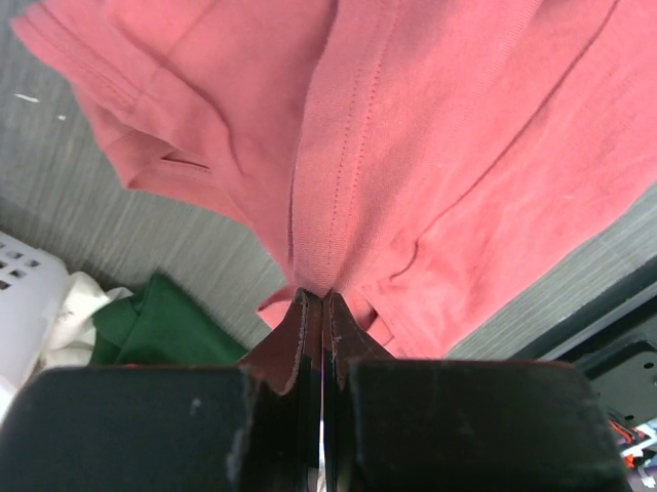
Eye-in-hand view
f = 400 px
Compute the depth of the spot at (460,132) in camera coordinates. 7.1 inches
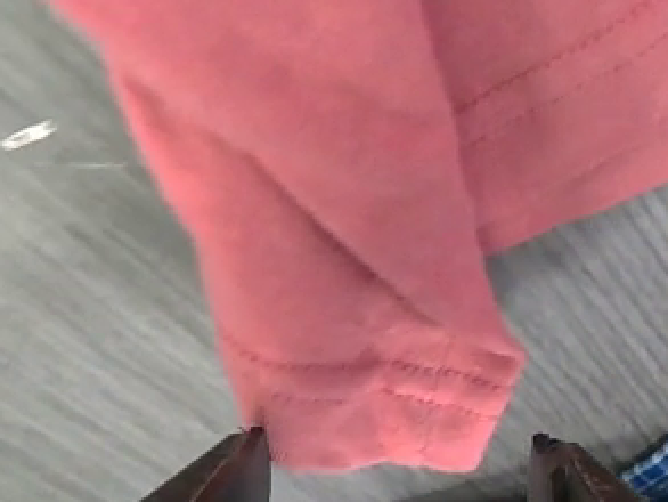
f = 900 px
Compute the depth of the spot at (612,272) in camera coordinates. 6.6 inches
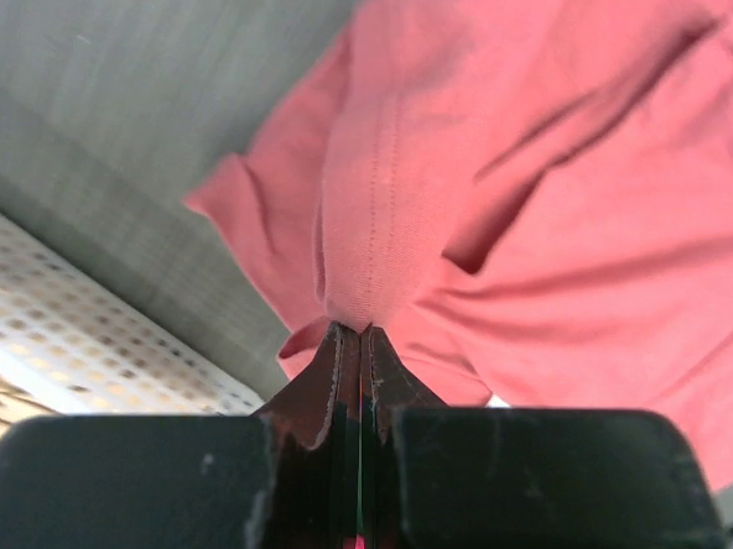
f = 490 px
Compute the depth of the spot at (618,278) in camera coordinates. 9.4 inches
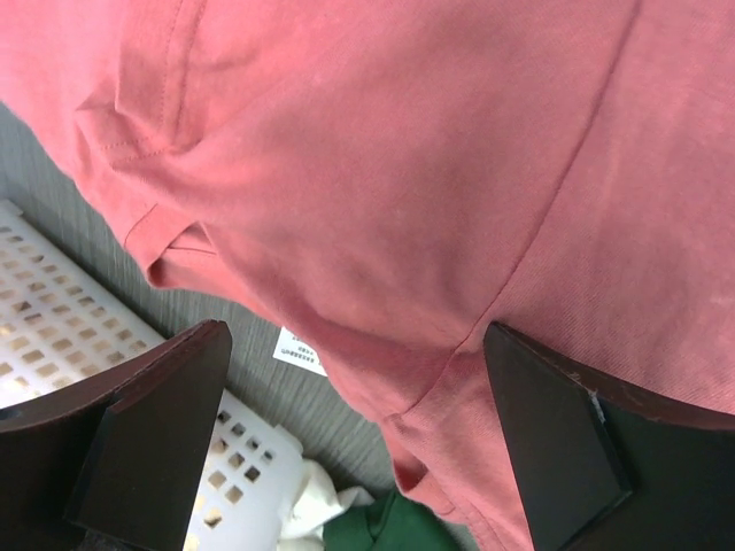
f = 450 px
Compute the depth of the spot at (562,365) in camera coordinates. 4.1 inches
